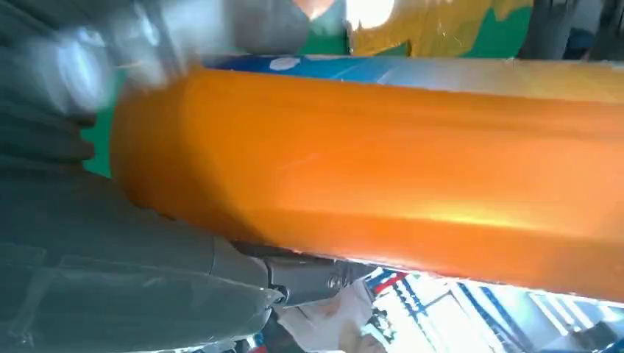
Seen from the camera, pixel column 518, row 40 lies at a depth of 68.2 cm.
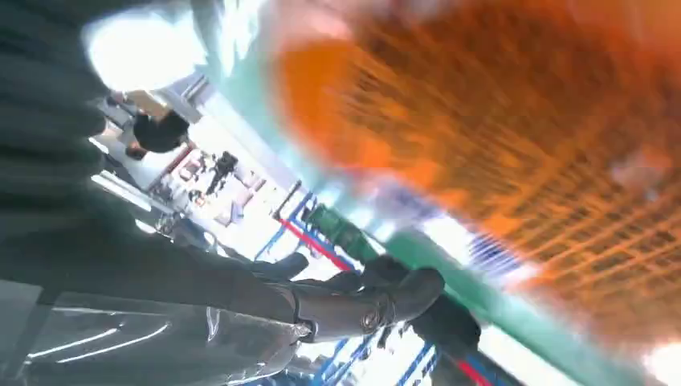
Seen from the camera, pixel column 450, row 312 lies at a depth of 73.7 cm.
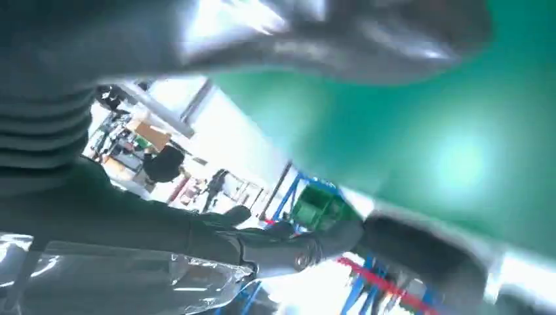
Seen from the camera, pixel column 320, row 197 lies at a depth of 260.7 cm.
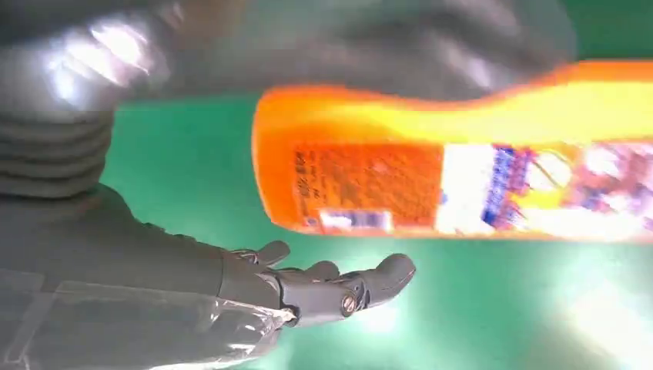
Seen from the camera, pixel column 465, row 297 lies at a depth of 31.2 cm.
